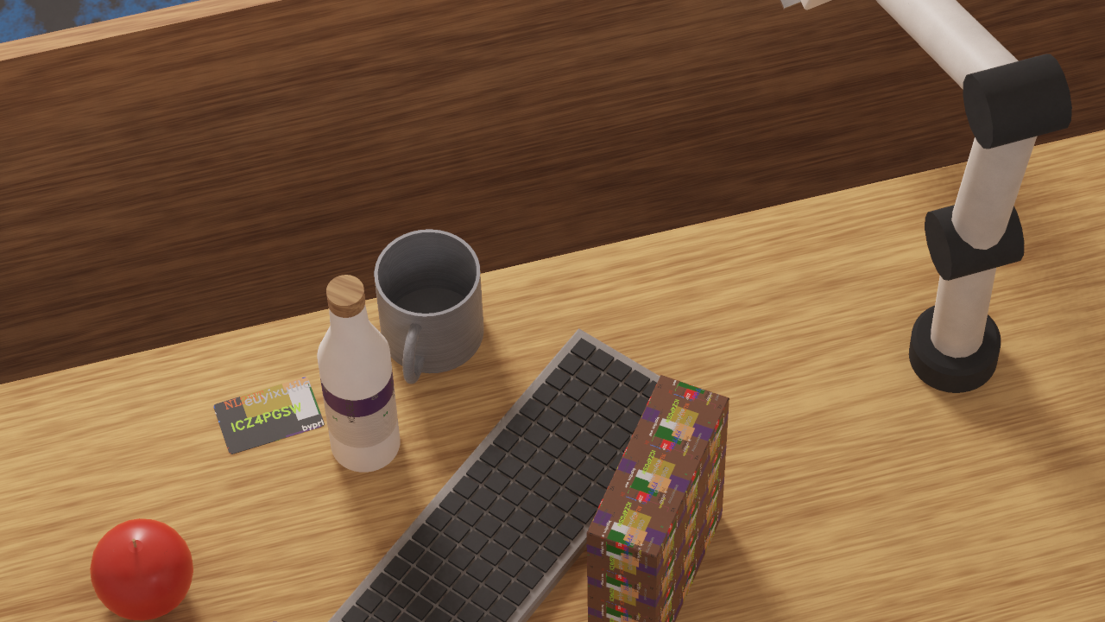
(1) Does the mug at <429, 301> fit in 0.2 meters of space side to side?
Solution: Yes
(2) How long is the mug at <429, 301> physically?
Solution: 0.13 meters
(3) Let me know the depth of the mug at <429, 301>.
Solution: 2.59 meters
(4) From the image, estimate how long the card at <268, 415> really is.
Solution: 0.09 meters
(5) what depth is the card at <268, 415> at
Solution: 2.53 meters
